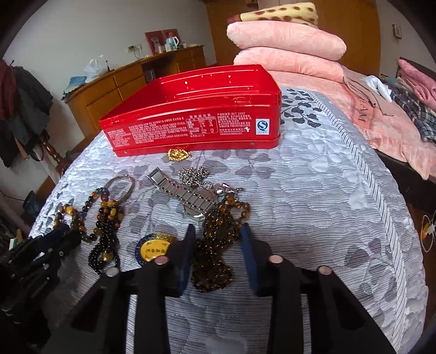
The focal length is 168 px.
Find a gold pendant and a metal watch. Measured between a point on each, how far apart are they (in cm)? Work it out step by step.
Gold pendant: at (178, 154), depth ≈ 19.7 cm
Metal watch: at (188, 196), depth ≈ 14.9 cm
Gap across the image ≈ 5.1 cm
Depth gap = 19.7 - 14.9 = 4.8 cm
Distance = sqrt(gap across the image^2 + depth gap^2) = sqrt(5.1^2 + 4.8^2) = 7.0 cm
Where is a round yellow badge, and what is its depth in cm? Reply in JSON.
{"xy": [152, 249], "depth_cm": 11.6}
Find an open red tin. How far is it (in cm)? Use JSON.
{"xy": [191, 114], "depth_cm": 16.7}
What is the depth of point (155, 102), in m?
0.324
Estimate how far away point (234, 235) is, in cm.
11.7
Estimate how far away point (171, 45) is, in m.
1.593
